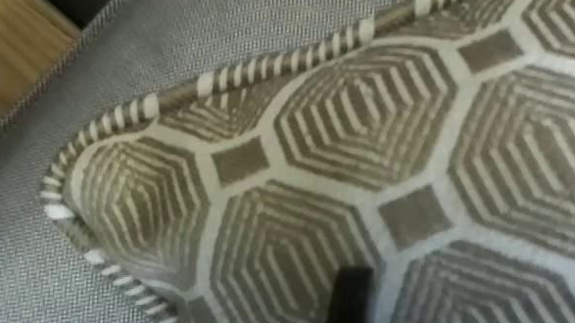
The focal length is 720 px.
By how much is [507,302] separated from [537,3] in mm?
79

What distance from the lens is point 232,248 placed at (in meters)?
0.184

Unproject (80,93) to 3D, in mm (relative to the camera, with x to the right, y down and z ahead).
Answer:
(-71, -23, 274)

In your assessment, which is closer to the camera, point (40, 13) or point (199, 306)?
point (199, 306)

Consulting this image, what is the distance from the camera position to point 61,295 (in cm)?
26.4

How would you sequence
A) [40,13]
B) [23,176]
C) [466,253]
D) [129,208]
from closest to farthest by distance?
[466,253]
[129,208]
[23,176]
[40,13]

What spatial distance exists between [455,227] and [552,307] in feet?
0.097

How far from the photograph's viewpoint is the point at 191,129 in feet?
0.666

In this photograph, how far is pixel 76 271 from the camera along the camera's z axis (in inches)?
10.40

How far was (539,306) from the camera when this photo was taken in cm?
15.6

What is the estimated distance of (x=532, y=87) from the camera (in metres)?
0.170

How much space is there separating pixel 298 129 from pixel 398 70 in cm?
3.0

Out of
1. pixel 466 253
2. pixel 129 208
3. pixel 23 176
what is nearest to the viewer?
pixel 466 253

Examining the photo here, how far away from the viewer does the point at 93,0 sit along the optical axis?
681mm

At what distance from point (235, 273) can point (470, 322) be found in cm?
6.0

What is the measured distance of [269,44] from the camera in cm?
26.8

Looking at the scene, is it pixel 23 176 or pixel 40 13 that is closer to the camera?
pixel 23 176

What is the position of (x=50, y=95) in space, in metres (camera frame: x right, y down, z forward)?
(-0.082, -0.022, 0.277)

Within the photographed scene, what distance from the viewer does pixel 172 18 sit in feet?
0.898

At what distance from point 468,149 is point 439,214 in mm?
17

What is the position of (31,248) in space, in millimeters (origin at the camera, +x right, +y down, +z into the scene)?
(-86, 31, 266)

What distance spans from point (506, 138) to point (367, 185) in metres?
0.036
